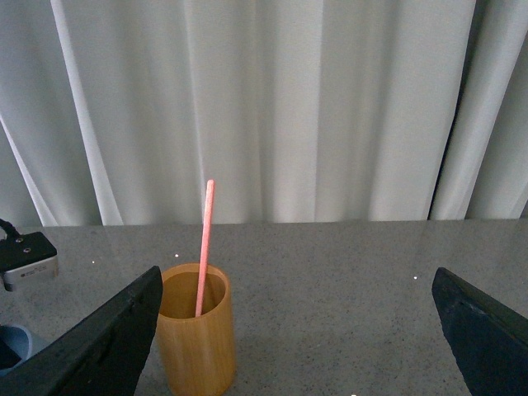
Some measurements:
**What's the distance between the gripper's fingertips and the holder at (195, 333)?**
around 22.3 cm

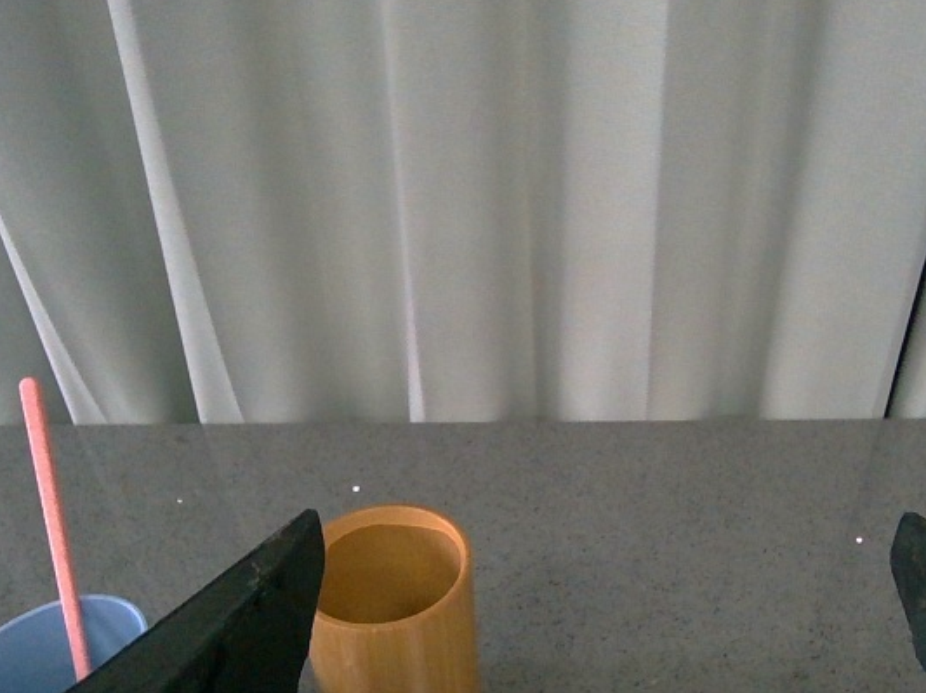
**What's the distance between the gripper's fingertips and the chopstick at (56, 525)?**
around 32.5 cm

